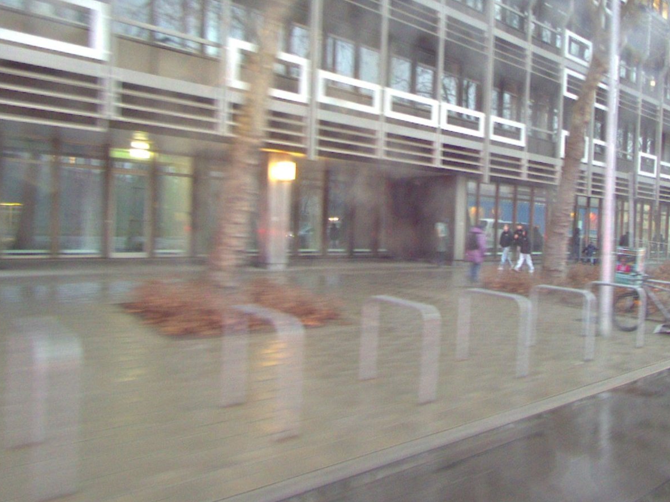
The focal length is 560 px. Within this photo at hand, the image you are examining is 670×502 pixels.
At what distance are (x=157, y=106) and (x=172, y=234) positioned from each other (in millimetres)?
6805

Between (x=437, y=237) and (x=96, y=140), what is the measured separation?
10.7m

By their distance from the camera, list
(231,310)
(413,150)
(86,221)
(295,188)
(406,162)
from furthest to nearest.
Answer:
(295,188) > (406,162) > (413,150) > (86,221) > (231,310)

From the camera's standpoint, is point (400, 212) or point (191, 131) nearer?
point (191, 131)

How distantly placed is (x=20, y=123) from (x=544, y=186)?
20.3 meters

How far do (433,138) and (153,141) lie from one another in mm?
8437

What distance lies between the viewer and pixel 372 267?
17.6 meters

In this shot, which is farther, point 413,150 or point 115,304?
point 413,150

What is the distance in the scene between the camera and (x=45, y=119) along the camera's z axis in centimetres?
1102

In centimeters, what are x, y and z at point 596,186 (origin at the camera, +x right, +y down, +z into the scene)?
(1166, -277, 2418)

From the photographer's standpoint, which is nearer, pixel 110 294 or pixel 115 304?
pixel 115 304

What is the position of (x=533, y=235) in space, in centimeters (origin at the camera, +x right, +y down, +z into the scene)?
(849, -64, 2338)

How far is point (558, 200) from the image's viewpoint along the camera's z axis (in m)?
14.4

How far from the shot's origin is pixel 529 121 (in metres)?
20.7

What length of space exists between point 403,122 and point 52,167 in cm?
1018

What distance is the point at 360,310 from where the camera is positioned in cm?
970

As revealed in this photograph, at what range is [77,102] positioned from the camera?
40.3 feet

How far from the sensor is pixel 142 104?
13.0m

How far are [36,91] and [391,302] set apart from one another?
25.1 ft

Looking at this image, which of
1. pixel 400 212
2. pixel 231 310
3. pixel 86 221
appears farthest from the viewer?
pixel 400 212

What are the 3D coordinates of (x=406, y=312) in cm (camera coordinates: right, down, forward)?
(126, 103, 977)

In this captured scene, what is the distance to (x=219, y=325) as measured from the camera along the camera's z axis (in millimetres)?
7775

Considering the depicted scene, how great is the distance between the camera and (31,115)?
10933 mm
